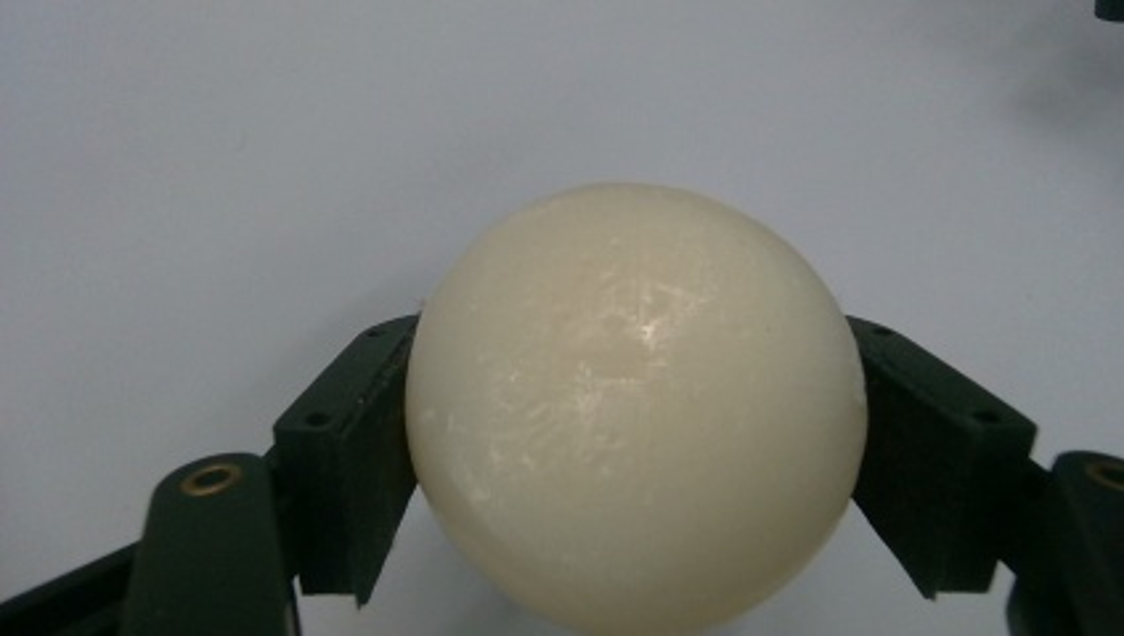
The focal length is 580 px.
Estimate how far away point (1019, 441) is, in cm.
6.5
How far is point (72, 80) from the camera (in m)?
0.204
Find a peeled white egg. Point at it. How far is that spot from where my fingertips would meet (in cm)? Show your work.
Where the fingertips would meet: pixel (611, 356), depth ≈ 11.4 cm
Peeled white egg: pixel (637, 398), depth ≈ 6.4 cm
Ahead = object depth − fingertip depth = 6.4 − 11.4 = -5.0 cm
Right of the fingertips ≈ -0.1 cm
Down from the fingertips ≈ 0.1 cm
Total distance = √(ahead² + right² + down²) = √((-5.0)² + (-0.1)² + 0.1²) = 5.0 cm
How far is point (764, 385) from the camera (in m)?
0.065
